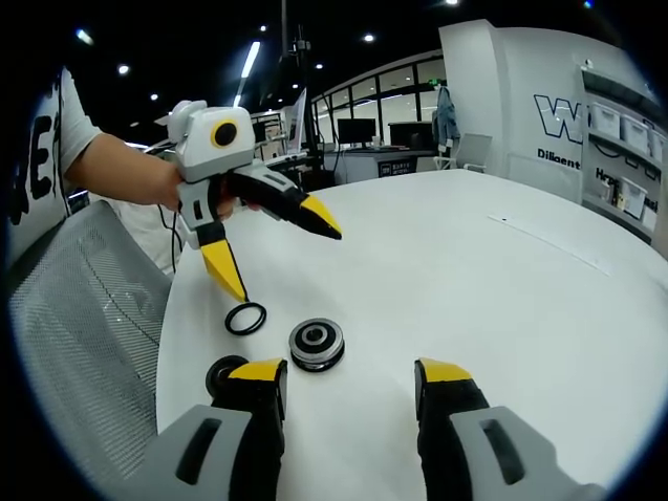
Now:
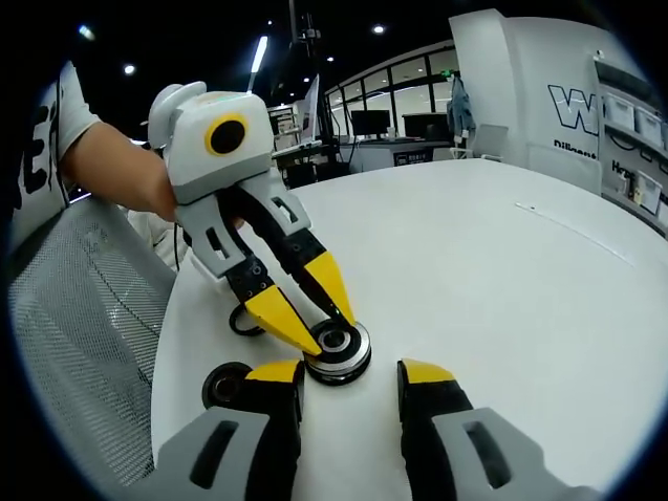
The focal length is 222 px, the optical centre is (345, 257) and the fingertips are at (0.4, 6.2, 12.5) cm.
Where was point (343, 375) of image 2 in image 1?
[321, 363]
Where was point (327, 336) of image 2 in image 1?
[309, 332]
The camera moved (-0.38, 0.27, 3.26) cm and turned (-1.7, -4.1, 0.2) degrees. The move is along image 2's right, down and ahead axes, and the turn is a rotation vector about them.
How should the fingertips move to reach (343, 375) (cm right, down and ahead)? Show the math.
In image 1: (321, 363)
Lens distortion: too large to triangulate
Depth ≈ 11.6 cm
Right of the camera ≈ -0.1 cm
Down from the camera ≈ 6.9 cm
From the fingertips = (right, down, depth) − fingertips = (-0.1, 6.9, 11.6) − (0.4, 6.2, 12.5) = (-0.5, 0.7, -0.9) cm
Is that point where the fingertips would close? yes
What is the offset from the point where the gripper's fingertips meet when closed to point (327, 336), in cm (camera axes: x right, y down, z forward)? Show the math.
In image 1: (309, 332)
Lens distortion: small
Corrected for the turn = (309, 332) rotated by (1.7, 4.1, -0.2) degrees = (326, 324)
Parallax in y = 324 − 336 = -12 px
Pixels from centre = 324 − 257 = 67 px
Depth = (focal length × move down − pixels from centre × move ahead) / parallax = (222 × 0.27 − 67 × 3.26) / (-12) = (59.94 − 218.42) / (-12) = -158.48 / (-12) = 13.2 cm
Right of the camera ≈ -1.1 cm
Down from the camera ≈ 5.0 cm
From the fingertips = (right, down, depth) − fingertips = (-1.1, 5.0, 13.2) − (0.4, 6.2, 12.5) = (-1.5, -1.2, 0.7) cm
Is that point where the fingertips would close? maybe
